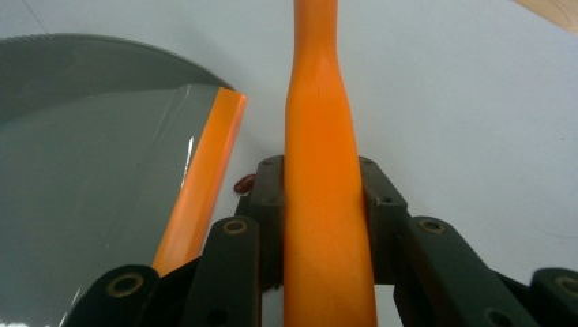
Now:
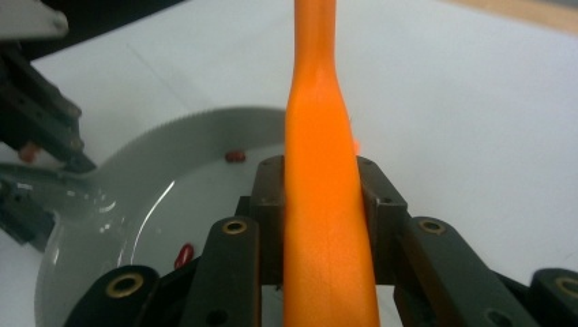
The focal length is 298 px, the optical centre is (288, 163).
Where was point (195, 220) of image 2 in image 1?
[28, 177]
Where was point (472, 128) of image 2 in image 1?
[379, 89]
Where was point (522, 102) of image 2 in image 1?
[438, 64]
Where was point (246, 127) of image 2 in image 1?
[107, 62]
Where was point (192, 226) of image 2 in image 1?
[23, 185]
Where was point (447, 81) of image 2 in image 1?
[368, 28]
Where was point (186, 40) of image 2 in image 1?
out of view
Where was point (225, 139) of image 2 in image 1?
[81, 76]
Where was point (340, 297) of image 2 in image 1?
moved
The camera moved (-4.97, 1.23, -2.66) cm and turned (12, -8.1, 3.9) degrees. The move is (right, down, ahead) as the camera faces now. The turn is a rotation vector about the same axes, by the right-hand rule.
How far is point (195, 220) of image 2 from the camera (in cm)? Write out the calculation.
Match in image 1: (28, 177)
Lens distortion: small
Corrected for the turn = (28, 177) rotated by (-12, 8.1, -3.9) degrees = (90, 252)
Parallax in x = 90 - 195 = -105 px
Pixels from centre = 90 - 288 = -198 px
Depth = (focal length × move right - pixels from centre × move ahead) / parallax = (298 × (-4.97) - (-198) × (-2.66)) / (-105) = (-1481.06 - 526.68) / (-105) = -2007.74 / (-105) = 19.1 cm
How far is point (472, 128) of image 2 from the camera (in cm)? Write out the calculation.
Match in image 1: (379, 89)
Lens distortion: small
Corrected for the turn = (379, 89) rotated by (-12, 8.1, -3.9) degrees = (420, 143)
Parallax in x = 420 - 472 = -52 px
Pixels from centre = 420 - 288 = 132 px
Depth = (focal length × move right - pixels from centre × move ahead) / parallax = (298 × (-4.97) - 132 × (-2.66)) / (-52) = (-1481.06 - (-351.12)) / (-52) = -1129.94 / (-52) = 21.7 cm
